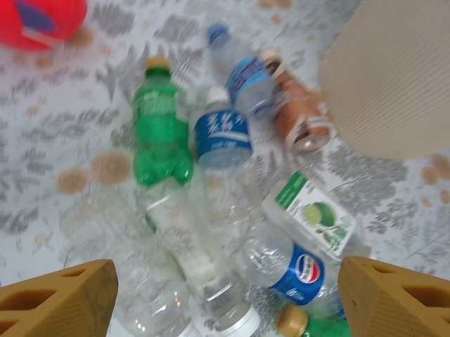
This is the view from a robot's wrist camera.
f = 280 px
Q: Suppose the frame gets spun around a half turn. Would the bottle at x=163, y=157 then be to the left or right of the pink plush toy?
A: left
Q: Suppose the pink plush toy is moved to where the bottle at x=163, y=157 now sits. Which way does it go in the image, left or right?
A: right
